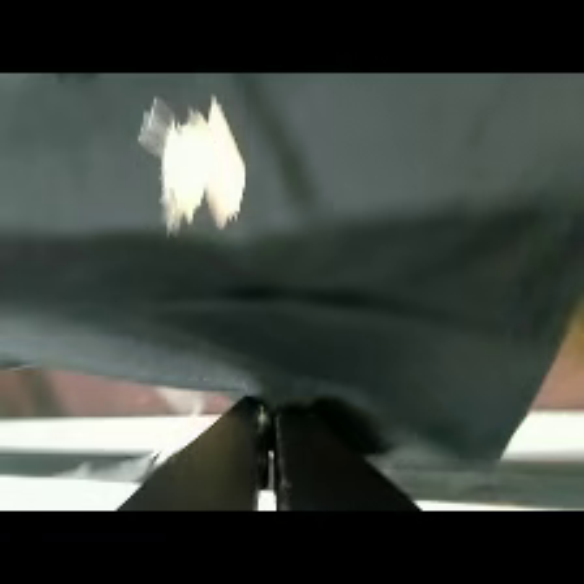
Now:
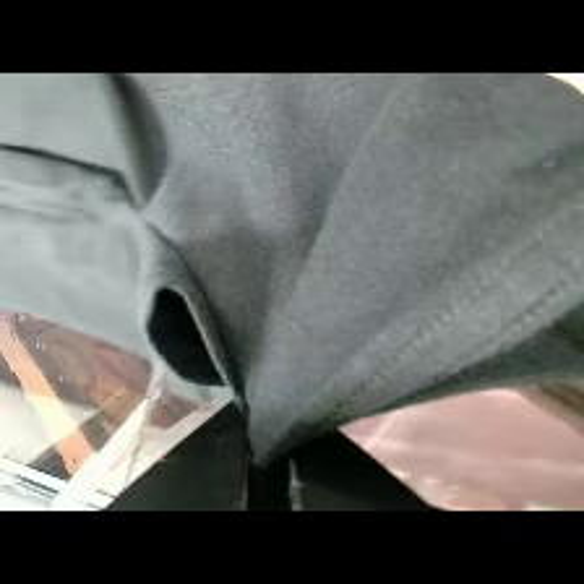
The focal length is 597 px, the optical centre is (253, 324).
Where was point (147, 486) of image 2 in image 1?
on the gripper
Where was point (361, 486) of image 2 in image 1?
on the gripper
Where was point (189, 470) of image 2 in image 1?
on the gripper
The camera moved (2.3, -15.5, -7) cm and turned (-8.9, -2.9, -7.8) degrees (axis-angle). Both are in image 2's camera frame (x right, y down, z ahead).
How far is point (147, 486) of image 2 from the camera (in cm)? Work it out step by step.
Same point in image 1: it moves with the camera, so can't triangulate
Depth ≈ 12.9 cm
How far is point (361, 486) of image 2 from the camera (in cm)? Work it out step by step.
Same point in image 1: it moves with the camera, so can't triangulate
Depth ≈ 12.9 cm
